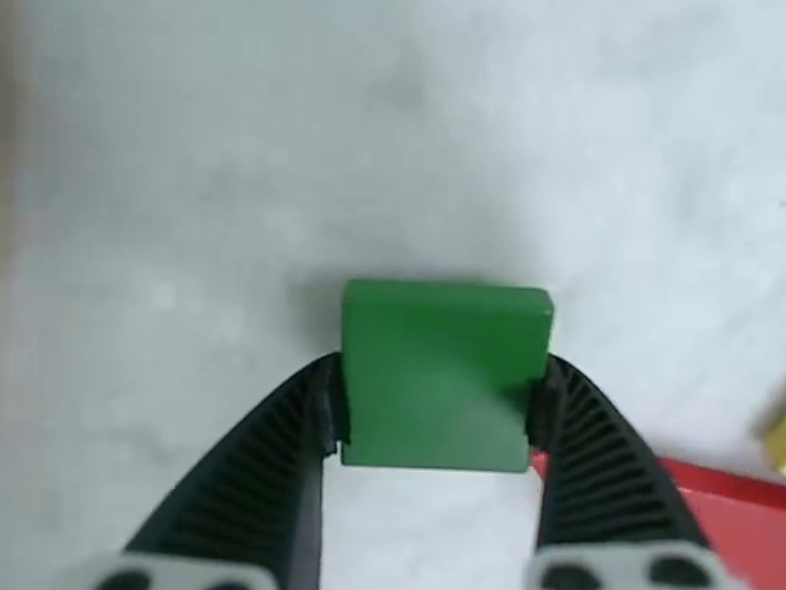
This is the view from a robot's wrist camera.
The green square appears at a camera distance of 118 millimeters.
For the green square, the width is 36 millimeters.
